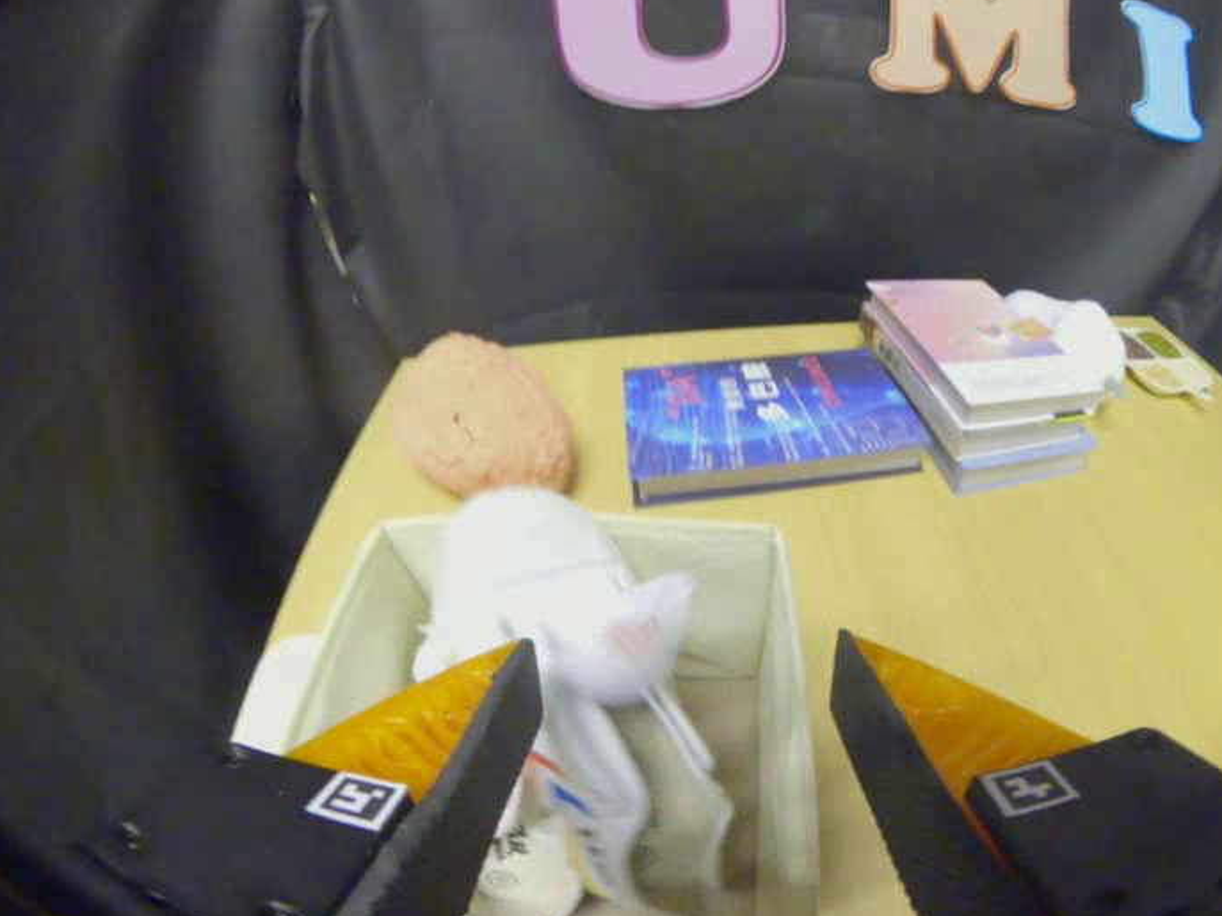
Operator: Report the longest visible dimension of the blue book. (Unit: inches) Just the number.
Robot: 10
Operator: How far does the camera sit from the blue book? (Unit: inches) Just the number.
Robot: 20
